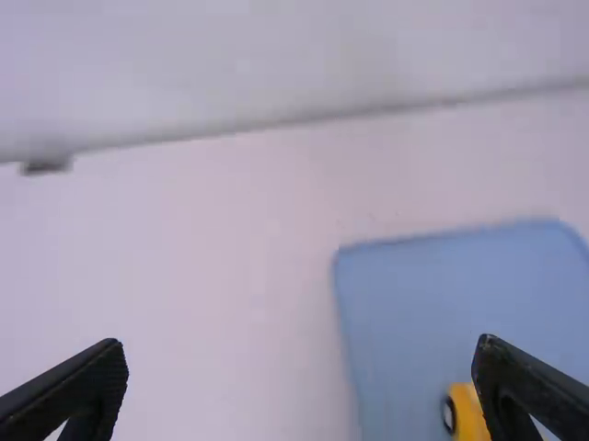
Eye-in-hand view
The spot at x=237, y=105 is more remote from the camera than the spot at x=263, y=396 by 16.5 cm.
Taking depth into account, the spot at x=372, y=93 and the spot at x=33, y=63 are 41.6 cm apart.
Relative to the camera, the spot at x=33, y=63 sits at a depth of 41.1 cm.
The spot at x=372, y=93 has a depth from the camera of 49.8 cm.
